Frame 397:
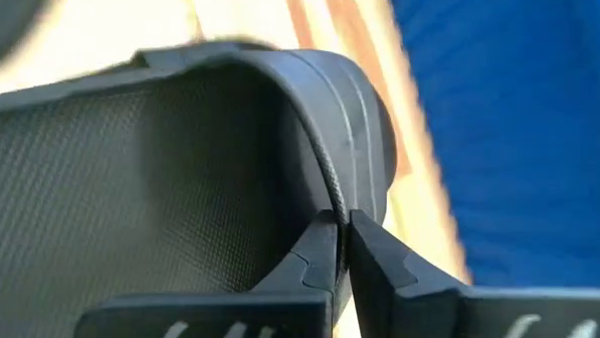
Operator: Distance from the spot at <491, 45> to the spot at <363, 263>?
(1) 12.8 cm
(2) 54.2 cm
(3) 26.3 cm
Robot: 3
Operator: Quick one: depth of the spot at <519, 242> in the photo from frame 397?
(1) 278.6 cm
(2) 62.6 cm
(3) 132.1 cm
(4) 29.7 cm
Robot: 4
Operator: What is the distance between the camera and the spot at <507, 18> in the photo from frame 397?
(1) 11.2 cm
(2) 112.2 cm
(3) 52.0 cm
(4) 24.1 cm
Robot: 4
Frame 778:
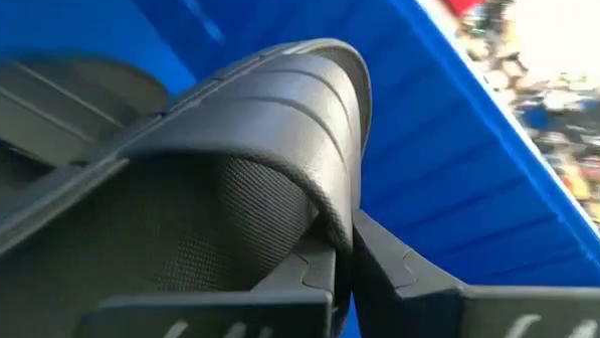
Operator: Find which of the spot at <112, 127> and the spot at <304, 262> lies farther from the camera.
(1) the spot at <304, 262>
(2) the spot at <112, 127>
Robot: 2
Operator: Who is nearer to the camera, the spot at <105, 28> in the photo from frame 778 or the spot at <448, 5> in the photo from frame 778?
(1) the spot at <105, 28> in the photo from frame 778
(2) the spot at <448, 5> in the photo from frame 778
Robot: 1
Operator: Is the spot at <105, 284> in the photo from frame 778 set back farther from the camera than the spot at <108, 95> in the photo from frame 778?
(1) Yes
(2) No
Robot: 2
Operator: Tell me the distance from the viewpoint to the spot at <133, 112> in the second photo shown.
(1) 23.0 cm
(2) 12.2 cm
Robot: 1
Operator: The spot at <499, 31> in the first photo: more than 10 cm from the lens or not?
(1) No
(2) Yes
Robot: 2
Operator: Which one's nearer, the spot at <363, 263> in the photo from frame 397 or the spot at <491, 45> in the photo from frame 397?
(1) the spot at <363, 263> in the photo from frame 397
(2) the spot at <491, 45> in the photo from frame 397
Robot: 1
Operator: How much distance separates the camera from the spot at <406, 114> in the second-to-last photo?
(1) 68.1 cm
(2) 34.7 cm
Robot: 2
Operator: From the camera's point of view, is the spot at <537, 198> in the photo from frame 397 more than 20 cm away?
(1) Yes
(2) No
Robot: 1
